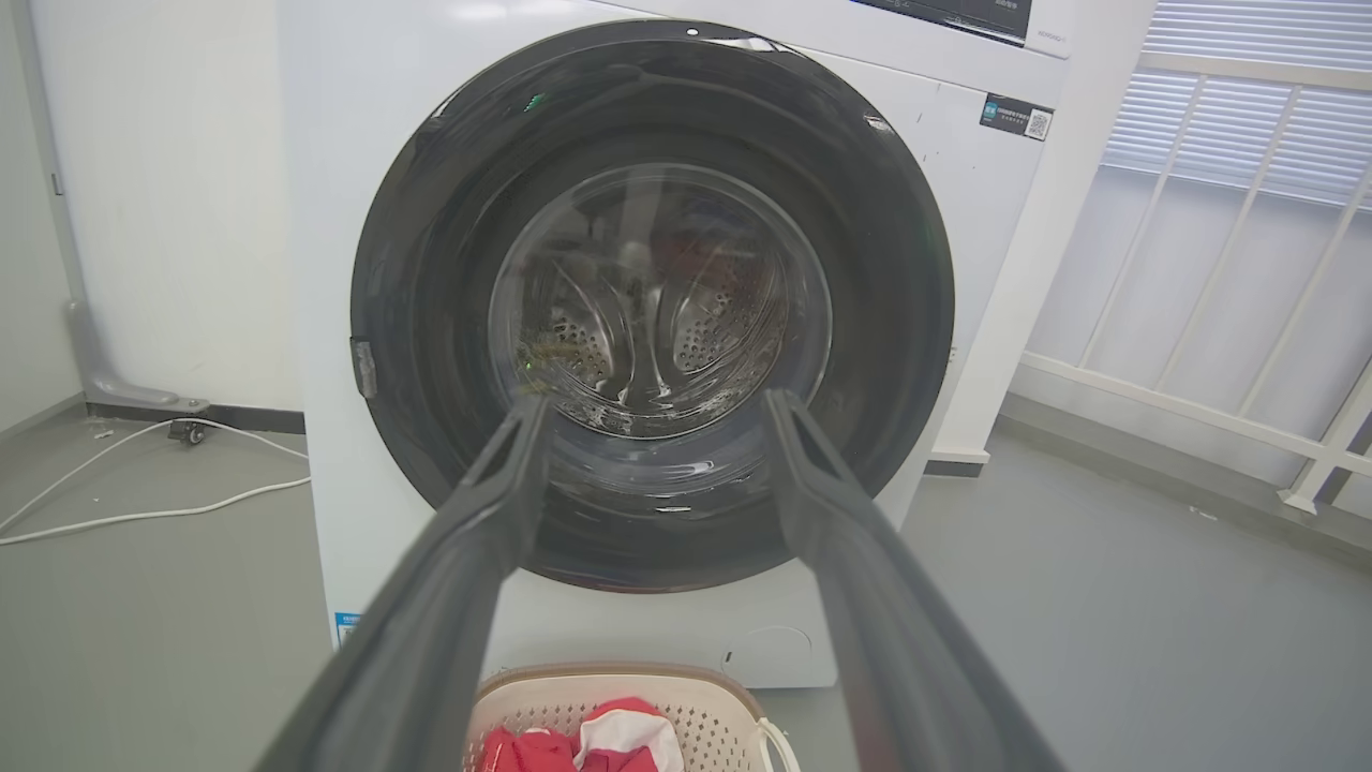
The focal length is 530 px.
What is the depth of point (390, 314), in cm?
40.0
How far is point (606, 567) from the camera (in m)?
0.509
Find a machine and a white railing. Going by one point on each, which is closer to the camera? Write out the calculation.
Machine: at (655, 207), depth ≈ 43.9 cm
White railing: at (1212, 68), depth ≈ 129.5 cm
Compare the depths: 43.9 < 129.5
Closer to the camera: machine
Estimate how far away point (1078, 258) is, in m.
1.614
